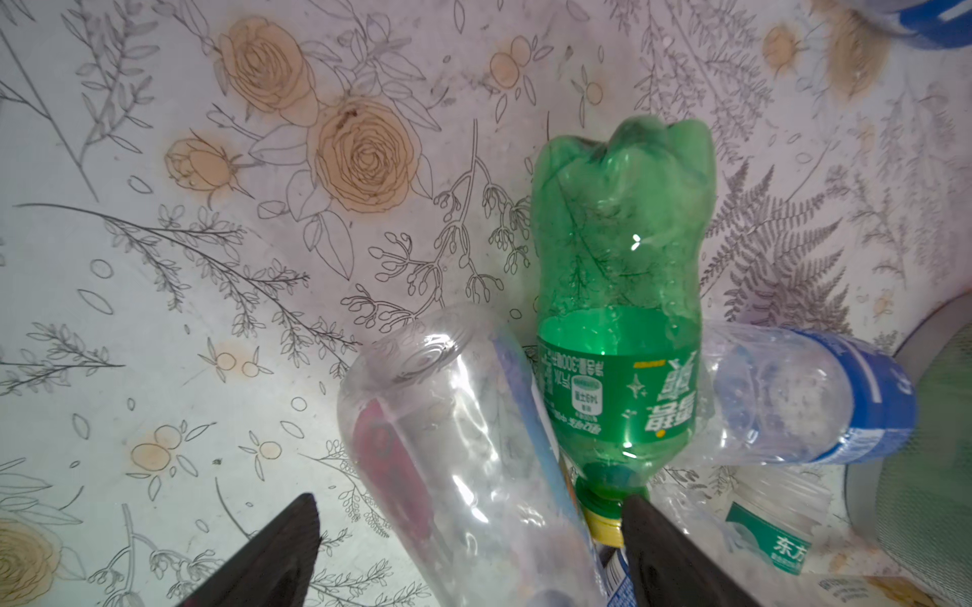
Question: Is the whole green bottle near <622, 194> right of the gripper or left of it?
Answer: right

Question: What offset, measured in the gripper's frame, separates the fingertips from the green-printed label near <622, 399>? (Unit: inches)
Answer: 2.1 to the right / 0.5 up / 1.2 forward

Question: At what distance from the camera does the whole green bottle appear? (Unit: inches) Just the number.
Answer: 4.2

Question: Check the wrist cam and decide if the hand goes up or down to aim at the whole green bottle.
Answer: up

